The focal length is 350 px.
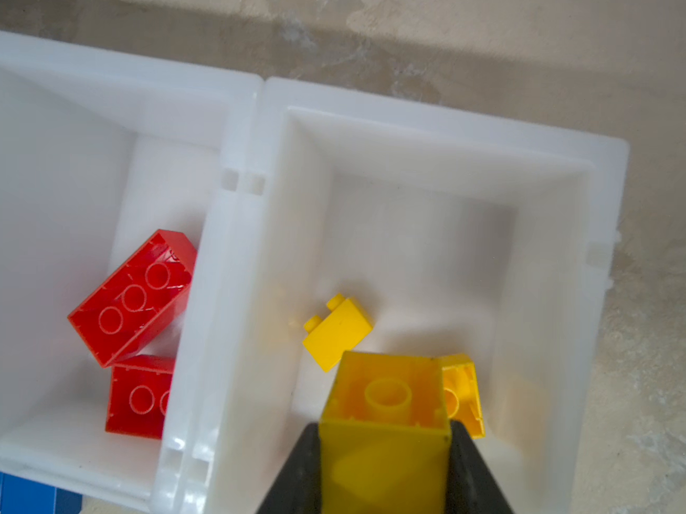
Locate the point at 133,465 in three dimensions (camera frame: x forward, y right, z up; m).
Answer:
(0.176, -0.093, -0.088)

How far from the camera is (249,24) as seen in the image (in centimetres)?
21.2

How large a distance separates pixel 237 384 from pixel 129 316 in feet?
0.312

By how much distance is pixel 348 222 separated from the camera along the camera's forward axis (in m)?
0.191

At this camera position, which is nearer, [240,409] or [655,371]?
[240,409]

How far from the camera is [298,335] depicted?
186 millimetres

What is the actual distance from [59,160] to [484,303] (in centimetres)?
21.5

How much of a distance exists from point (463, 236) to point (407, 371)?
0.101 metres

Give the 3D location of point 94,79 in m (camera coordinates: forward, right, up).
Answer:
(0.139, -0.090, 0.061)

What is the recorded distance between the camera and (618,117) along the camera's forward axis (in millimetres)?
169

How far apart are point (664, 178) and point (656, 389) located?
0.101 metres

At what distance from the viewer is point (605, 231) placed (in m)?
0.101

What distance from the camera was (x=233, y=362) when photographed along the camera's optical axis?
12.5cm

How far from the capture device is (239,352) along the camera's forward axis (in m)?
0.126

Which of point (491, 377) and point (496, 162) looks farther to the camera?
point (491, 377)

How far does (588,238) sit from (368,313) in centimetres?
11.2

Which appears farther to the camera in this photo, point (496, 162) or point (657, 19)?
point (657, 19)

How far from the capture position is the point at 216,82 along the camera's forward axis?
127mm

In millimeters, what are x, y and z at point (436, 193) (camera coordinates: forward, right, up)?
(182, 50, 31)

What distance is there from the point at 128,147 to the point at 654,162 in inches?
11.24

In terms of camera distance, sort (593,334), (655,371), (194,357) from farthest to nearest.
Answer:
(655,371) > (194,357) > (593,334)

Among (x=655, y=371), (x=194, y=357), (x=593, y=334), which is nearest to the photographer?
(x=593, y=334)

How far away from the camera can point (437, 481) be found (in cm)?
8.0
